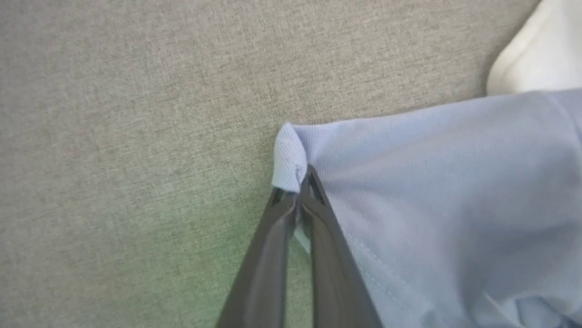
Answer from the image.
Input: Give the depth of the garment at <432, 173> relative to the camera.
(1) 3 inches (2) 4 inches
Output: (2)
Input: Find the distance between the spot at pixel <428, 209> and the camera.
(1) 14 inches (2) 10 inches (3) 7 inches (4) 5 inches
Output: (4)
Input: Quick one: depth of the spot at pixel <146, 40>?
(1) 8 inches (2) 4 inches
Output: (2)
Input: Work out how far the spot at pixel <493, 21> is from the camera's viewpoint.
(1) 2 inches (2) 4 inches (3) 3 inches
Output: (2)
Input: depth from camera for the spot at pixel <207, 157>
(1) 7 inches (2) 4 inches
Output: (2)
